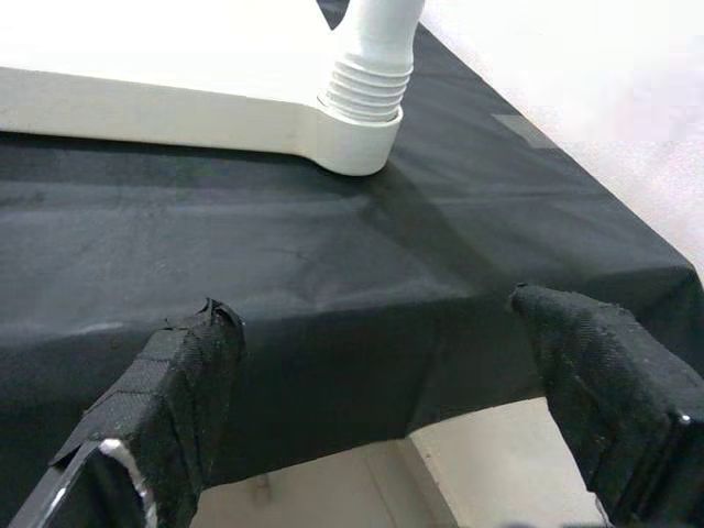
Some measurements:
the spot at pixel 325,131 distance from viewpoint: 28.4 cm
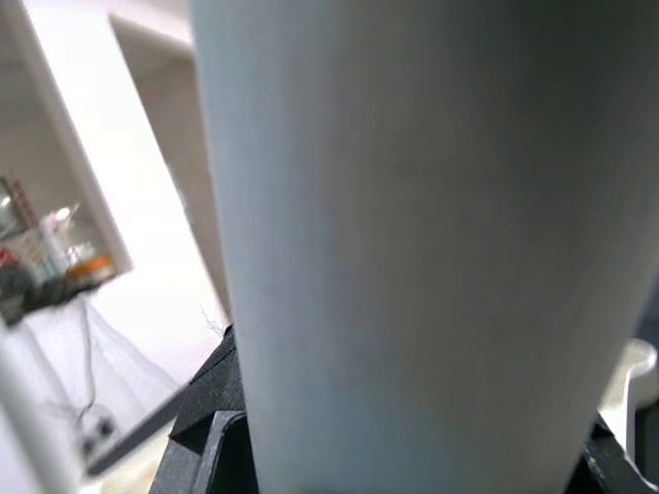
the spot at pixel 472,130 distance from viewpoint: 3.7 cm
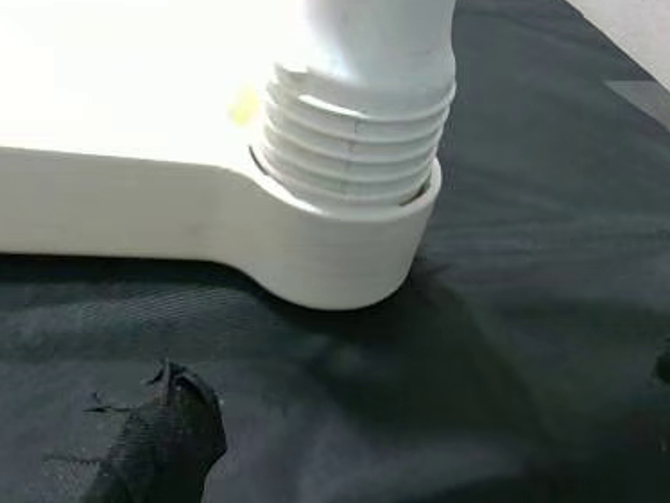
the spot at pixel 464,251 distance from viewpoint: 23.8 cm
